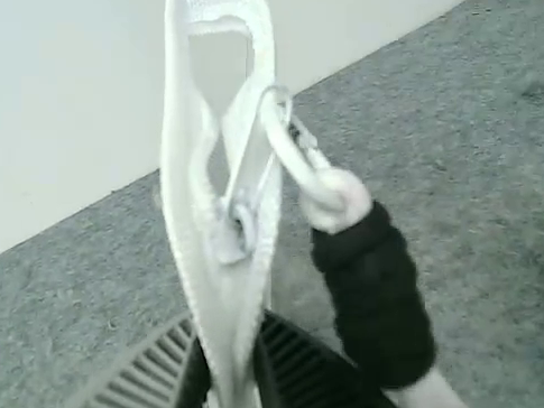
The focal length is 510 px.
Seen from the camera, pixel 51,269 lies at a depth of 14.5 inches.
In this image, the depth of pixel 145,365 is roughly 3.9 inches.
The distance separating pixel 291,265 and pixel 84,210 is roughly 7.6 inches.
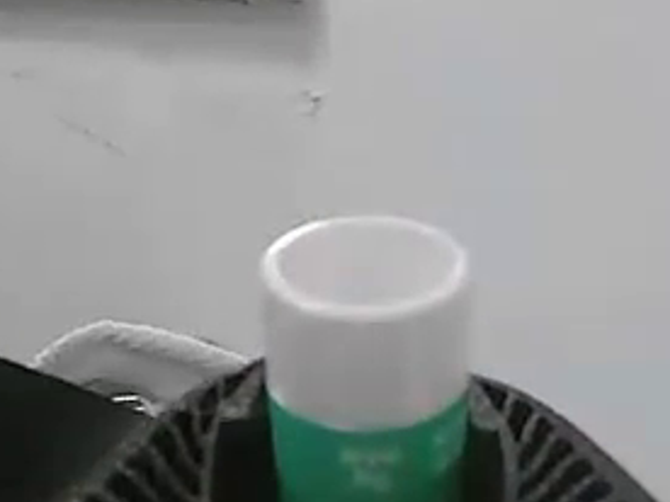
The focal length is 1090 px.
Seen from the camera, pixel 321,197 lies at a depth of 25.6 inches.
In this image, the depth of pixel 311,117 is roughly 25.8 inches.
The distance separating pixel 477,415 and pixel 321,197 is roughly 21.0 inches.
